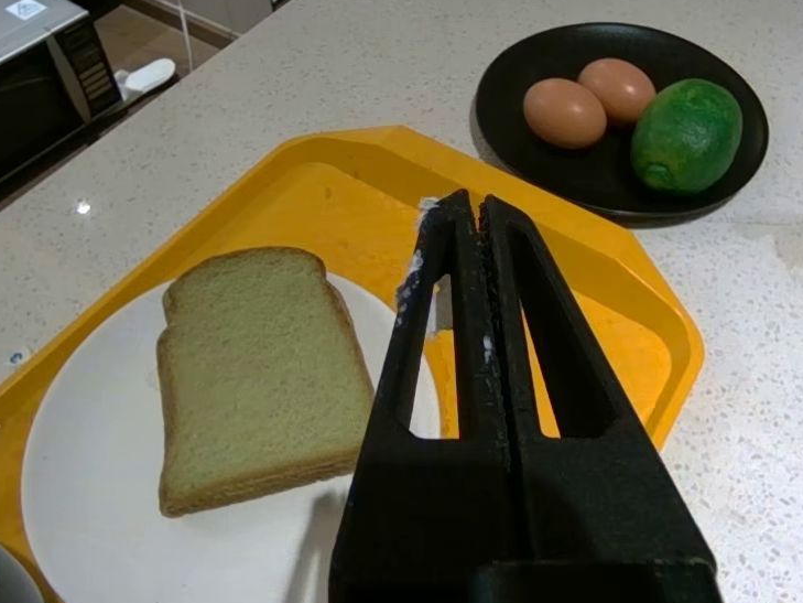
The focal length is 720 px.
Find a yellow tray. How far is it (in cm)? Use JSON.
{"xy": [327, 197], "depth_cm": 48.6}
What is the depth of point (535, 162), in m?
0.492
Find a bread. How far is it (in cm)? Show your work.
Pixel: (263, 379)
Endpoints: (161, 393), (359, 349)
Apparent span = √((359 - 161)² + (393 - 349)²) = 203 px
Actual span ≈ 10.3 cm
Depth = focal length × actual span / apparent span = 720 × 10.3 / 203 = 36.5 cm
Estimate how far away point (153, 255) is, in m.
0.432
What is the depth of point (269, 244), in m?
0.461
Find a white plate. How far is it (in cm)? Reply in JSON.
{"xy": [225, 567], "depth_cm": 33.1}
